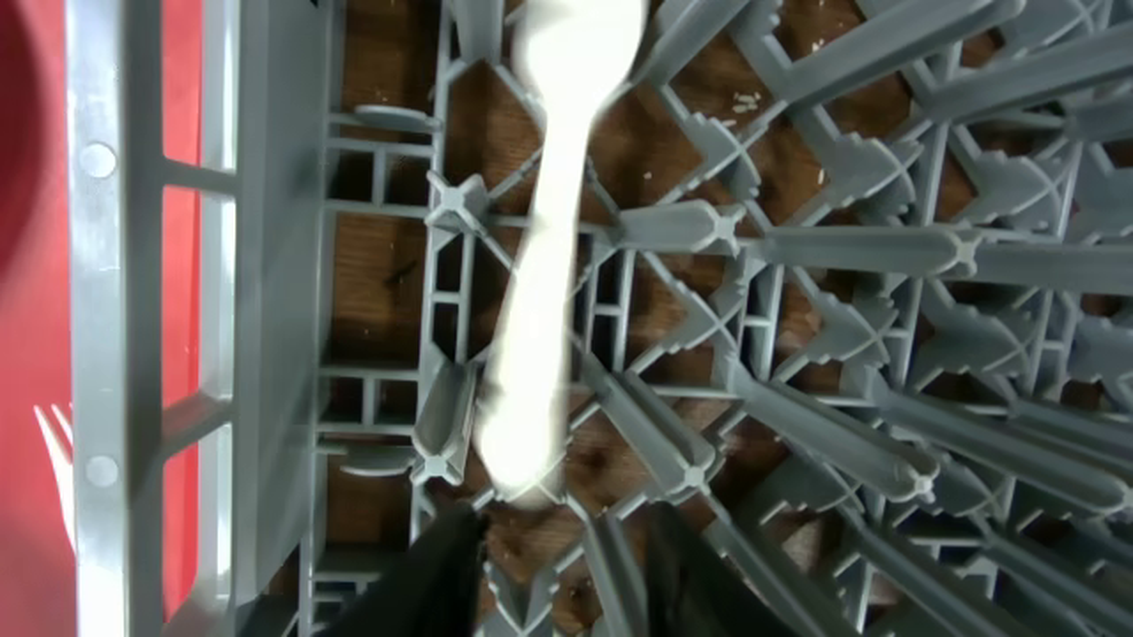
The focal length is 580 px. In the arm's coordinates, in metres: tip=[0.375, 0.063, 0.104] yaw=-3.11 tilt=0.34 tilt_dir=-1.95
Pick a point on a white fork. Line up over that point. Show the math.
White fork: pixel (57, 452)
Going straight down, the gripper lands at: (524, 403)
Error right in the picture ~ -0.152 m
Error up in the picture ~ -0.021 m
Picture right, in the arm's axes = (cos(yaw), sin(yaw)) = (cos(-3.11), sin(-3.11)) = (-1.000, -0.032)
Picture up, in the arm's axes = (-sin(yaw), cos(yaw)) = (0.032, -1.000)
Move = error right * picture right + error up * picture up = -0.152 * (-1.000, -0.032) + (-0.021) * (0.032, -1.000) = (0.151, 0.026) m
New position = tip + move = (0.375, 0.063) + (0.151, 0.026) = (0.526, 0.089) m
Length of the move = sqrt(0.151**2 + 0.026**2) = 0.153 m
Lined up before moving (within 0.02 m)? 0.153 >= 0.02, so no
